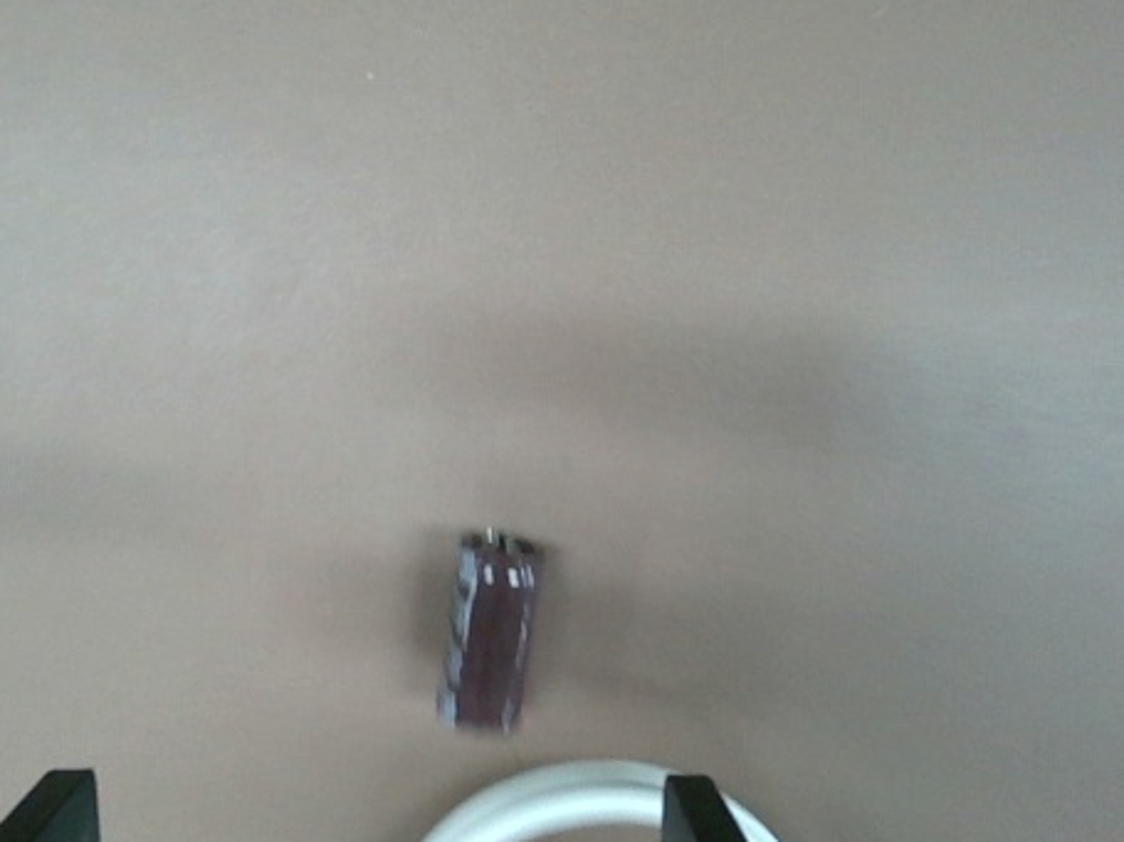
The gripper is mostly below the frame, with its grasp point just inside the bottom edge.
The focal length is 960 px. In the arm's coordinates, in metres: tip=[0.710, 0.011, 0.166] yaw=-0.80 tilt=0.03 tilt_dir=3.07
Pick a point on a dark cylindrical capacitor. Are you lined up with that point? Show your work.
Dark cylindrical capacitor: at (495, 591)
Spot straight below the gripper: (422, 591)
Offset right in the picture ≈ 0.025 m
Offset up in the picture ≈ 0.005 m
Picture right, in the arm's axes = (cos(yaw), sin(yaw)) = (cos(-0.80), sin(-0.80)) = (0.697, -0.717)
Picture up, in the arm's axes = (-sin(yaw), cos(yaw)) = (0.717, 0.697)
Move = offset right × picture right + offset up × picture up = 0.025 × (0.697, -0.717) + 0.005 × (0.717, 0.697) = (0.021, -0.014) m
Target = tip + move = (0.710, 0.011) + (0.021, -0.014) = (0.731, -0.003) m
Distance to move = √(0.021² + (-0.014)²) = 0.025 m
Lined up (within 0.02 m)? 0.025 ≥ 0.02, so no
